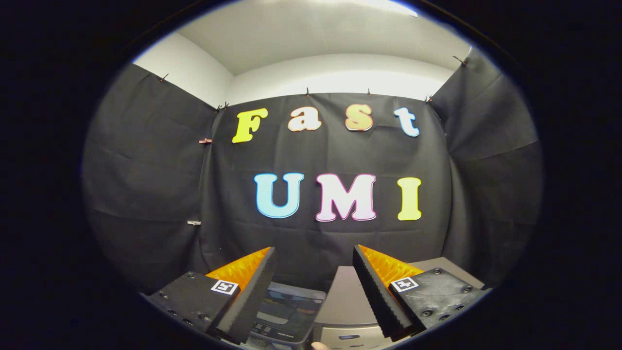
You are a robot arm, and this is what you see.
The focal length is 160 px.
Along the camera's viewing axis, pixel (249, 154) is 105cm out.
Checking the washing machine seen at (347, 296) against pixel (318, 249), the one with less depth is the washing machine seen at (347, 296).
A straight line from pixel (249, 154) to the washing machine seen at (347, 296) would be 109cm long.
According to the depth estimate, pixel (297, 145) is 103cm from the camera.
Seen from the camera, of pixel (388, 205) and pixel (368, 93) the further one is pixel (368, 93).
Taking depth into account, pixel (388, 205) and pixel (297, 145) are 73cm apart.
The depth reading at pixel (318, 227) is 89cm.
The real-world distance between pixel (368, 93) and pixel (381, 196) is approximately 96cm.
